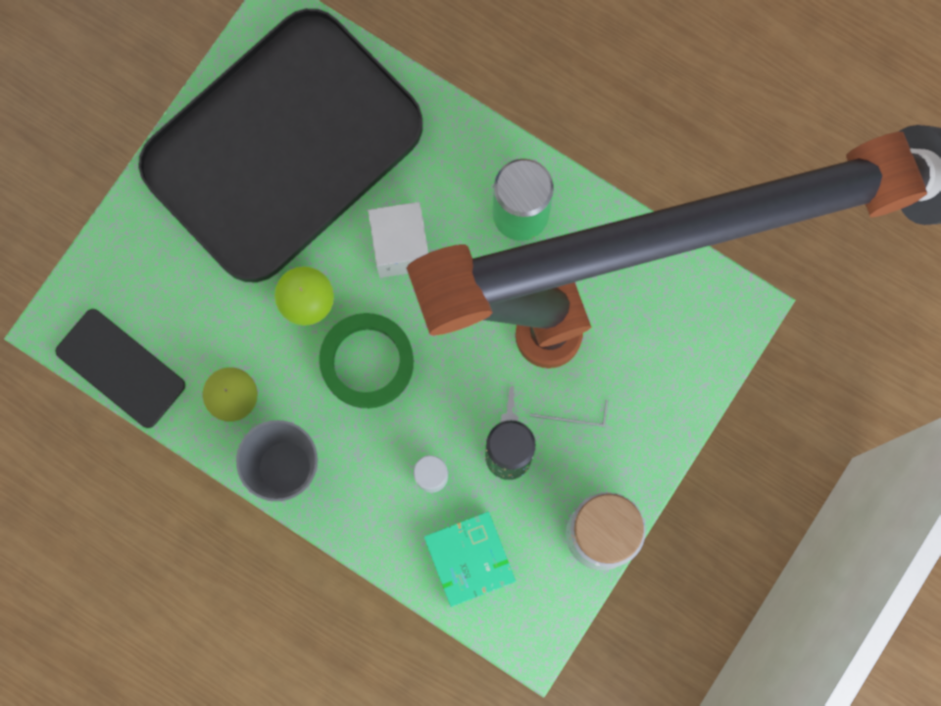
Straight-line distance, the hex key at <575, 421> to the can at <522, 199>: one foot.
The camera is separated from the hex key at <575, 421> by six feet.
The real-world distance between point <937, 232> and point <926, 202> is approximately three feet.
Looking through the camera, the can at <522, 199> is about six feet away.
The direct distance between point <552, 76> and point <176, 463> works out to three feet.
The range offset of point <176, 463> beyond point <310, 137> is two feet.
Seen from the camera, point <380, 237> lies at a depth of six feet.
